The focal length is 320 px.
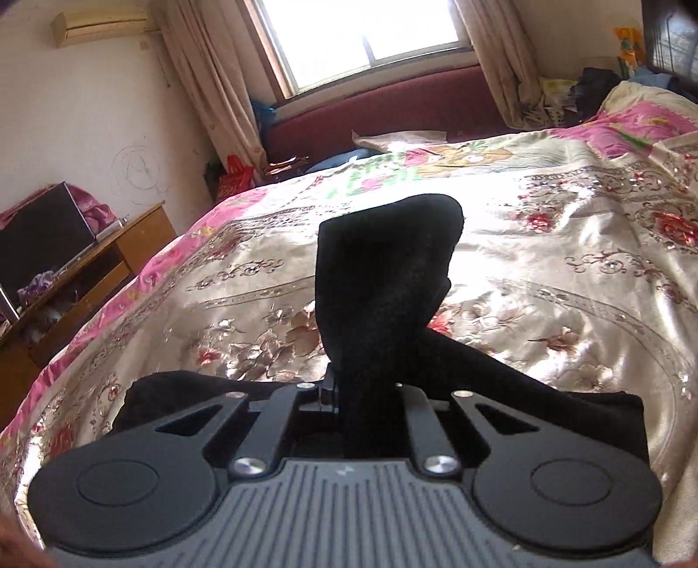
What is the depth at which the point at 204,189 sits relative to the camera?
7.605ft

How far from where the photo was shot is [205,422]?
0.076 metres

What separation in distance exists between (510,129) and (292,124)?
1411 millimetres

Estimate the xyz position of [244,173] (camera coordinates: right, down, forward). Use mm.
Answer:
(-710, -838, 2084)

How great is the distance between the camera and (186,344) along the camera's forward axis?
45.2 cm

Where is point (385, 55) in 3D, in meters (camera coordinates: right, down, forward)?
(0.275, -1.637, 1.784)

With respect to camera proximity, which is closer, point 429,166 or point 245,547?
point 245,547

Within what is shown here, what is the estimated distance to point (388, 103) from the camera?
1.754 metres

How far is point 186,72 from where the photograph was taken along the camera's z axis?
1.815 metres

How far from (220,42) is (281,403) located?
264.5cm

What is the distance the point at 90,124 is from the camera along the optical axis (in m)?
1.351

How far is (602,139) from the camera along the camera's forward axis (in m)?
0.525

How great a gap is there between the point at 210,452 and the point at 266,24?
2.718 metres

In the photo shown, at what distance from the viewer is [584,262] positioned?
1.115 feet

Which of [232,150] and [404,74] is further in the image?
[232,150]

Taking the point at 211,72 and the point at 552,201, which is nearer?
the point at 552,201

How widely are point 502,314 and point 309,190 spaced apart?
32.63 inches

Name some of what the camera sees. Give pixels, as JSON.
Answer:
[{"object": "pants", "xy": [384, 279]}]
